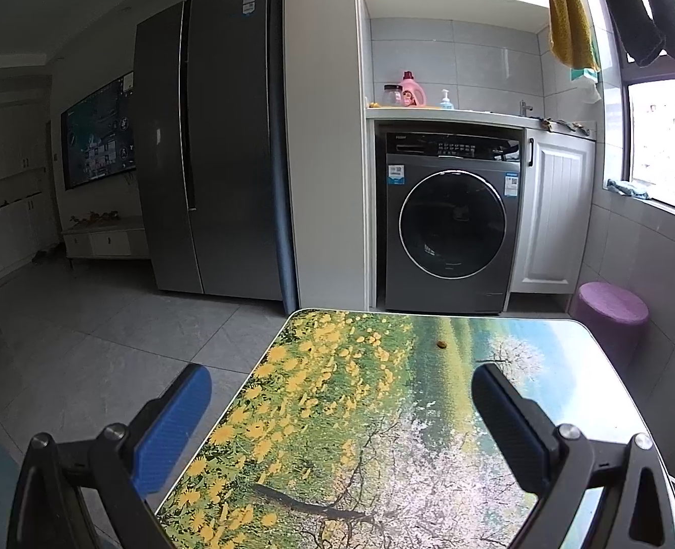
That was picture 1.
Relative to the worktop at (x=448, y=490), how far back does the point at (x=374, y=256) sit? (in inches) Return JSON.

{"estimate_in": 46.6}

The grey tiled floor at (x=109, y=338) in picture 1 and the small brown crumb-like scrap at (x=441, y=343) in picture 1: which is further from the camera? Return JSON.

{"estimate": "grey tiled floor"}

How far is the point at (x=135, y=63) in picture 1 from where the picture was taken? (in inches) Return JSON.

{"estimate_in": 47.6}

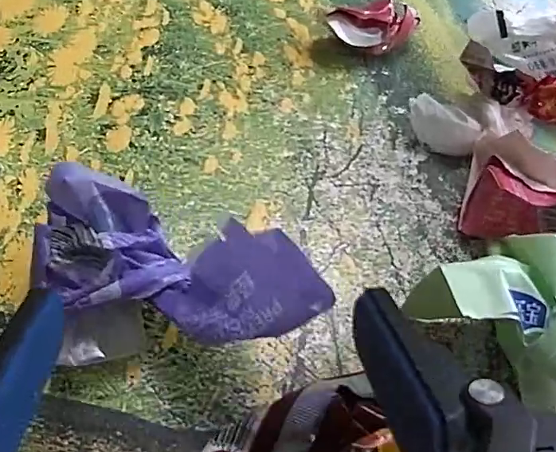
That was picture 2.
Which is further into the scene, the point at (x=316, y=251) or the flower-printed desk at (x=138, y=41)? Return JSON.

{"estimate": "flower-printed desk at (x=138, y=41)"}

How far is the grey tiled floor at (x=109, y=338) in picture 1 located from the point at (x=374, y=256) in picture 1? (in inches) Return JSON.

{"estimate_in": 58.5}

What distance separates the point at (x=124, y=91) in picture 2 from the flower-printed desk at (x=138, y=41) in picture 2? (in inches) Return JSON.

{"estimate_in": 1.6}

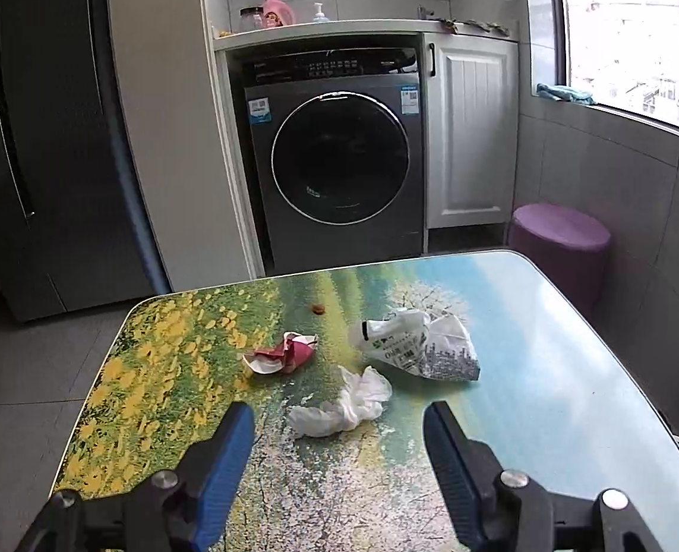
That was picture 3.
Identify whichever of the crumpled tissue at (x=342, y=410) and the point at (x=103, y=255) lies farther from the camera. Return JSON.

{"estimate": "point at (x=103, y=255)"}

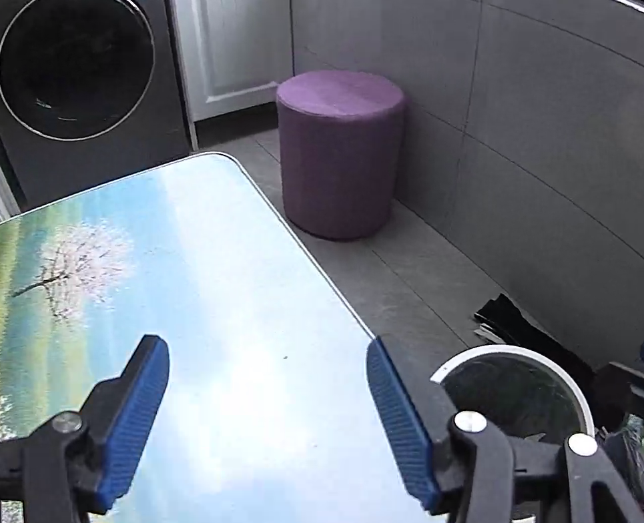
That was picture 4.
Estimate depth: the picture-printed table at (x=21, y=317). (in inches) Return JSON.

{"estimate_in": 10.8}

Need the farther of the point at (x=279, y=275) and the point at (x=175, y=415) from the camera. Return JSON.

{"estimate": "point at (x=279, y=275)"}

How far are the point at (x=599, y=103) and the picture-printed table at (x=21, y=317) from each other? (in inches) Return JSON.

{"estimate_in": 33.4}

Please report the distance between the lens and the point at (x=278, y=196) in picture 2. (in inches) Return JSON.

{"estimate_in": 8.2}

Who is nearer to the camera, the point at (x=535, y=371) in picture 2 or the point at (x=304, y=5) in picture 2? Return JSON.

{"estimate": "point at (x=535, y=371) in picture 2"}

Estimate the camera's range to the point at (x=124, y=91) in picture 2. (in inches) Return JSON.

{"estimate_in": 8.8}

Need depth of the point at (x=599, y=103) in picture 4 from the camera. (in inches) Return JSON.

{"estimate_in": 21.6}

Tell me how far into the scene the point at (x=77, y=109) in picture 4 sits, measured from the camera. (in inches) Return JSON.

{"estimate_in": 38.8}

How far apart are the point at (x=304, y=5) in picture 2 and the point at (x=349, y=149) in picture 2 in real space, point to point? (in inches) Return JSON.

{"estimate_in": 4.7}

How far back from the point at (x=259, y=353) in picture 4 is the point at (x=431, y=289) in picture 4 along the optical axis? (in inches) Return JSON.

{"estimate_in": 26.4}

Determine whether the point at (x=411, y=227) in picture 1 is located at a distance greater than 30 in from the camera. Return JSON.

{"estimate": true}

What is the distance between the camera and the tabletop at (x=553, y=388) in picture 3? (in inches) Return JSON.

{"estimate_in": 11.3}

